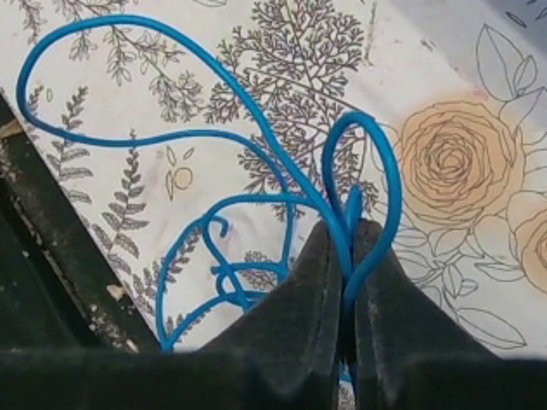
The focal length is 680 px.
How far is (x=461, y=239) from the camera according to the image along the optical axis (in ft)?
0.640

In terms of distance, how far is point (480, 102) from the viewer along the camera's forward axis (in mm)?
199

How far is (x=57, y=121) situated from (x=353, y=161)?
0.115m

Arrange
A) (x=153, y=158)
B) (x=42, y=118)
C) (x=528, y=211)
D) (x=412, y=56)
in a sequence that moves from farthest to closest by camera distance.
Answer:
(x=42, y=118)
(x=153, y=158)
(x=412, y=56)
(x=528, y=211)

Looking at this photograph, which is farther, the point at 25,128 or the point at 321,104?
the point at 25,128

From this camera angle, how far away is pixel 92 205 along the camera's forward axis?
246 mm

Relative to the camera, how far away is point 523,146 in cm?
19.2

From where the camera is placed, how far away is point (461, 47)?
8.02 inches

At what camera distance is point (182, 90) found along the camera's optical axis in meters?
0.240

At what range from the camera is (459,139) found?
7.86 inches

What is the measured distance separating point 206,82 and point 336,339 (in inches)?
6.51

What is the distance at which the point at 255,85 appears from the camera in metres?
0.229

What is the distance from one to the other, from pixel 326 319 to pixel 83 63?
197 millimetres

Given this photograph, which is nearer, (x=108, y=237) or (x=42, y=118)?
(x=108, y=237)

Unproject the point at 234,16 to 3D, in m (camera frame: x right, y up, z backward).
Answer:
(-0.014, 0.066, -0.237)

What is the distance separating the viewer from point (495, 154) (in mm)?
195

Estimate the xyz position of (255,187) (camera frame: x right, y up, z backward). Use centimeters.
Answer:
(-0.6, 0.6, -22.3)

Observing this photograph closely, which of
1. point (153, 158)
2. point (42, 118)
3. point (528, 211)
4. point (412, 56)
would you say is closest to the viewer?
point (528, 211)

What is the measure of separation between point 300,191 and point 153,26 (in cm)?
8.5

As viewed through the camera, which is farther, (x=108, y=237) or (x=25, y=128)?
(x=25, y=128)

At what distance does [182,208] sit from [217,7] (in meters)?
0.072

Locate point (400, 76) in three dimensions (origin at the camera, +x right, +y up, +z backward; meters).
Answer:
(0.040, 0.040, -0.210)

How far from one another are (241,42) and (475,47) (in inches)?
3.16
